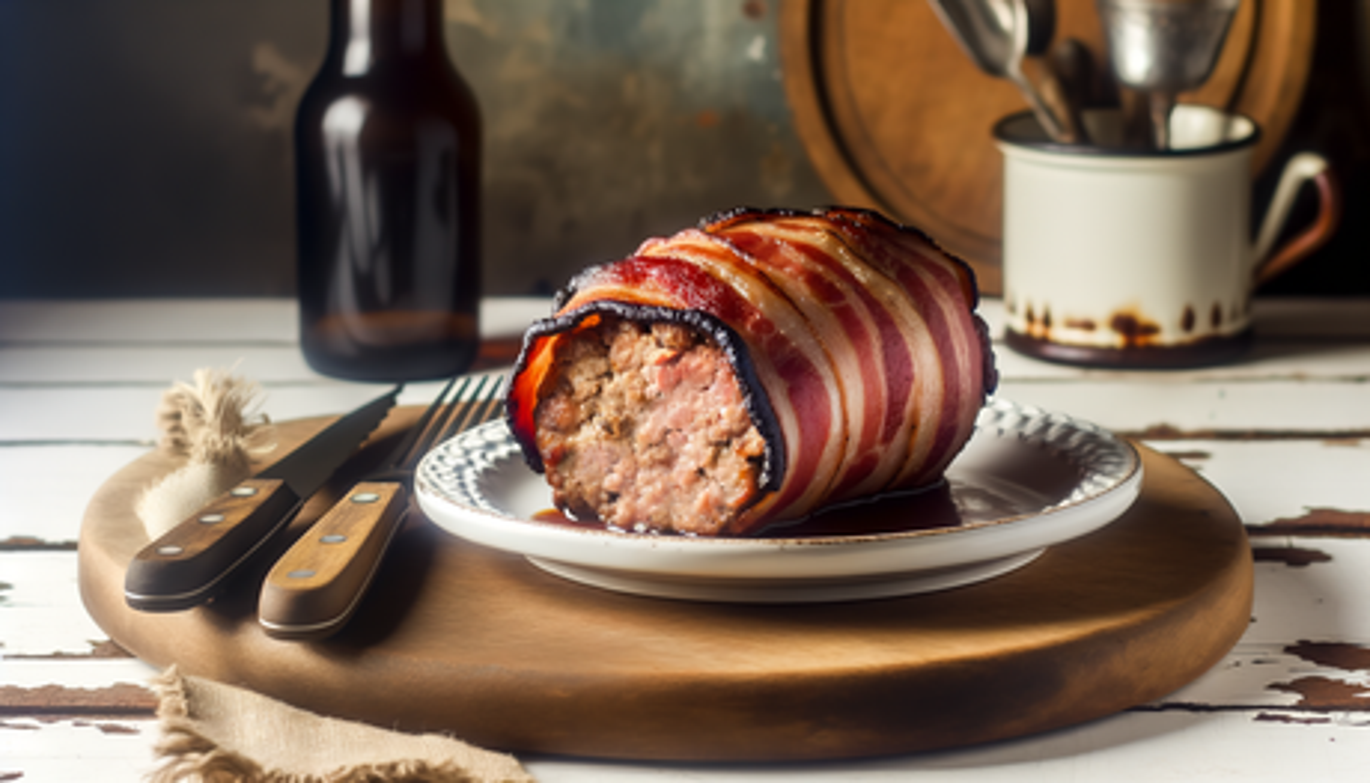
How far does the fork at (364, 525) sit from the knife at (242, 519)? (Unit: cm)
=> around 3.7 centimetres
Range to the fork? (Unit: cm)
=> around 70.4 centimetres
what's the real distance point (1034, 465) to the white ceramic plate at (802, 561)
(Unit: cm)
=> around 17.0 centimetres
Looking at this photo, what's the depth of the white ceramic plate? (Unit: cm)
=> around 65.4 centimetres
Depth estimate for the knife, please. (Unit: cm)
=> around 70.4 centimetres
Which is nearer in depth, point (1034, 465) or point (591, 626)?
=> point (591, 626)
